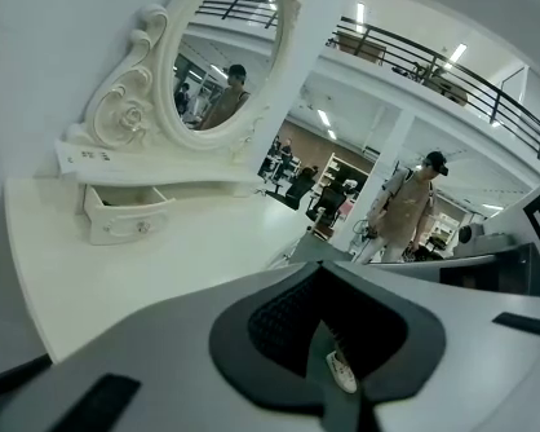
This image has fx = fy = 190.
**Question:** Camera distance of the point at [189, 233]?
**Answer:** 0.48 m, roughly.

**Question:** Give me the range from the camera to the point at [215, 163].
**Answer:** Somewhere near 0.77 m.

**Question:** How far from the camera would you say the point at [443, 7] is?
**Answer:** That's 1.25 m.

**Question:** The point at [430, 101] — depth?
**Answer:** The camera is 1.83 m from the point at [430, 101].

**Question:** Say how far the point at [373, 38] is from the point at [443, 7].
**Answer:** Close to 1.68 m.

**Question:** What distance is the point at [373, 38] from the camera at?
**Answer:** Roughly 2.05 m.

**Question:** i need the depth for the point at [230, 277]
**Answer:** Looks like 0.41 m.

